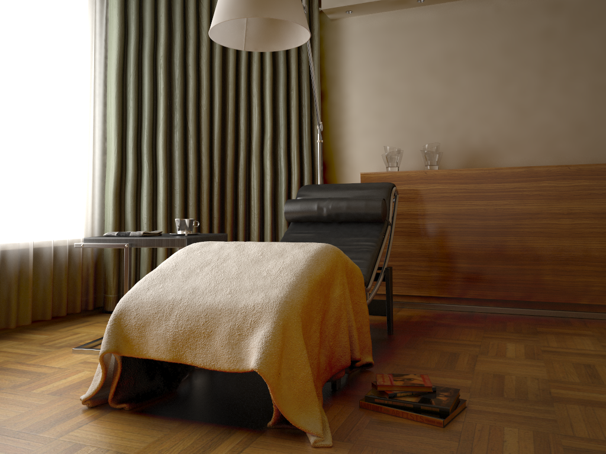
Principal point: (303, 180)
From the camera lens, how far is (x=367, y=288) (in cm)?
237

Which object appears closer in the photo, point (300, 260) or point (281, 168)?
point (300, 260)

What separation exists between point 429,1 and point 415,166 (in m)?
1.21

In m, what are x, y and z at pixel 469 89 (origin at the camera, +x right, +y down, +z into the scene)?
(1.20, -0.65, 3.76)

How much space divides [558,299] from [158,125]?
2.70m

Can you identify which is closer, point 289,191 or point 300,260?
point 300,260

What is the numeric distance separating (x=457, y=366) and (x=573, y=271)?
136 cm

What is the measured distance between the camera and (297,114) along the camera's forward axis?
3859 mm

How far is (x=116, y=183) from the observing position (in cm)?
333

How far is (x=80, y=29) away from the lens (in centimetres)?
324

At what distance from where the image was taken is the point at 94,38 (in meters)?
3.33

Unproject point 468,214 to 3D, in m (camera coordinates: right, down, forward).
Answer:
(1.04, 0.22, 3.29)

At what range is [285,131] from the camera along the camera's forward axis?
3.82m

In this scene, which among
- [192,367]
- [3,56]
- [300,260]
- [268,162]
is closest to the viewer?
[300,260]

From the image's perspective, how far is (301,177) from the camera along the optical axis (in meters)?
3.89

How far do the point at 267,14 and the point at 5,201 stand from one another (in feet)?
5.70

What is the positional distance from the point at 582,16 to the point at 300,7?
2299mm

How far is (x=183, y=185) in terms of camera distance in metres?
3.48

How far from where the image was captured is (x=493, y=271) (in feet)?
10.6

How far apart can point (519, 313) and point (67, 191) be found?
2.79m

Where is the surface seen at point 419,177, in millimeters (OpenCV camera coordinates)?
(760, -19, 3416)

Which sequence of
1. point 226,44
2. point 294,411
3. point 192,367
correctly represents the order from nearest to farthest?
1. point 294,411
2. point 192,367
3. point 226,44

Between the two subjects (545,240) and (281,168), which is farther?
(281,168)
